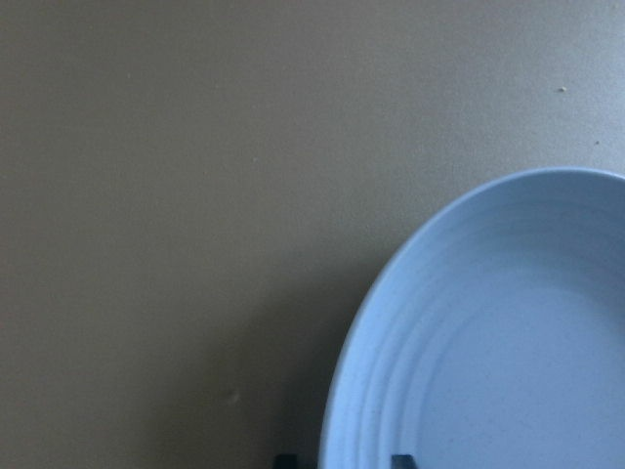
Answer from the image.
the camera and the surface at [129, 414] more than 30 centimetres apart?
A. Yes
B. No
B
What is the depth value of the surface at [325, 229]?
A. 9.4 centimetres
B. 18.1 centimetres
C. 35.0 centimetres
B
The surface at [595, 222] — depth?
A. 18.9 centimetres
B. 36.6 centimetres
A
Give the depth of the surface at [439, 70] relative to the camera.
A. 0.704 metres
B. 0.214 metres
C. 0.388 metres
B
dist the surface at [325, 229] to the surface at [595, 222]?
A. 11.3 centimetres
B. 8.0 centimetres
A
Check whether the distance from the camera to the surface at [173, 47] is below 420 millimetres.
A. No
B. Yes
B
